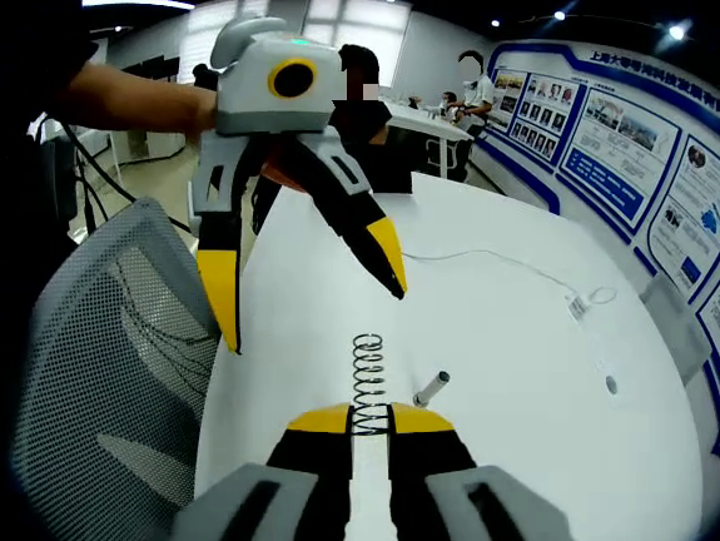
Operator: Distance from camera to point column 158, row 287: does it exceed 4.8 in?
Robot: Yes
Operator: So how far away from us is point column 542, row 276 in this picture?
Robot: Relative to the camera, point column 542, row 276 sits at a depth of 18.1 in.
Operator: depth of point column 221, row 123
Robot: The camera sees point column 221, row 123 at a depth of 4.8 in.
